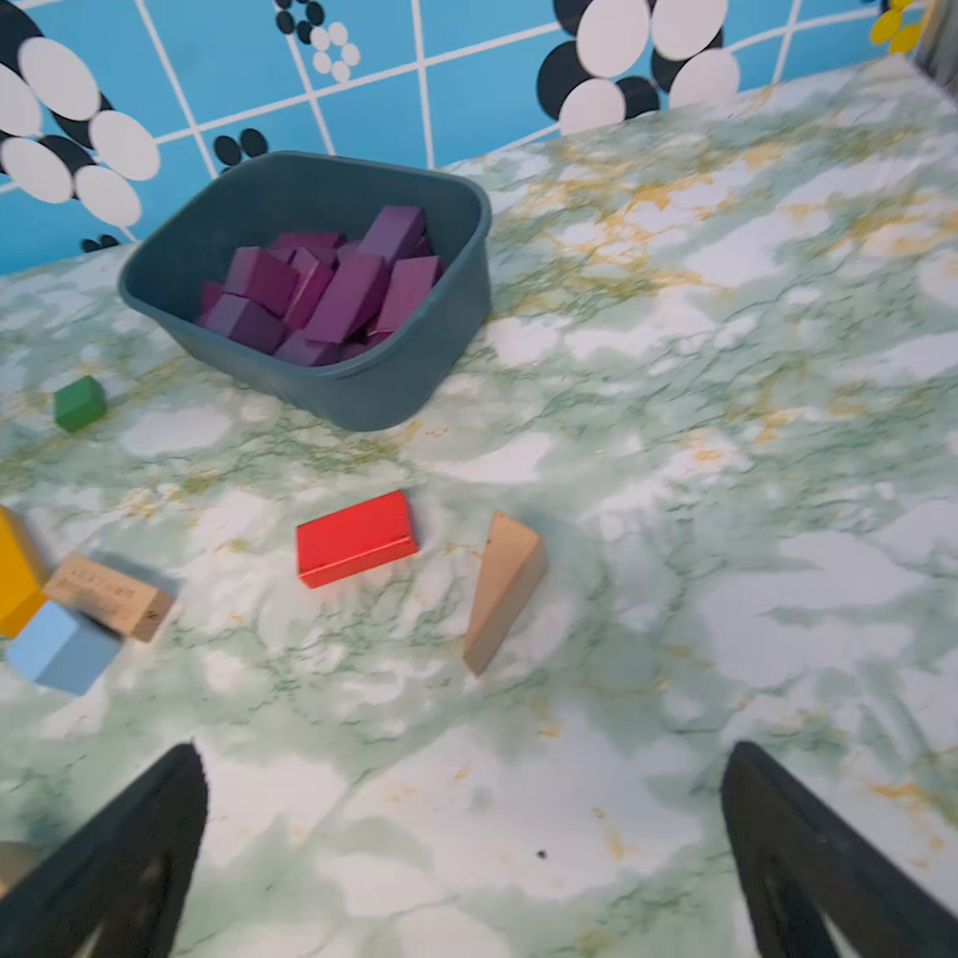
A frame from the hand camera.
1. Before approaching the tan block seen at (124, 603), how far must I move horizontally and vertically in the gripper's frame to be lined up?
174 millimetres left and 98 millimetres down.
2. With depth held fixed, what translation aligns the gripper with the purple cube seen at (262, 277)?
116 millimetres left and 40 millimetres up.
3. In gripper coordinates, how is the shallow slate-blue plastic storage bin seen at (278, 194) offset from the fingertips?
138 millimetres left, 81 millimetres up and 401 millimetres forward.
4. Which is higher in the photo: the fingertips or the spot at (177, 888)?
The fingertips.
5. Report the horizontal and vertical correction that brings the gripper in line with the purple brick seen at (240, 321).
124 millimetres left and 21 millimetres up.
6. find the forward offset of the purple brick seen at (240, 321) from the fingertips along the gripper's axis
About 251 millimetres.
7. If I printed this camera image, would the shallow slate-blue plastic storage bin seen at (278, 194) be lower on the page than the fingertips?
No.
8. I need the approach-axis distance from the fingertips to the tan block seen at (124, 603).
About 159 millimetres.
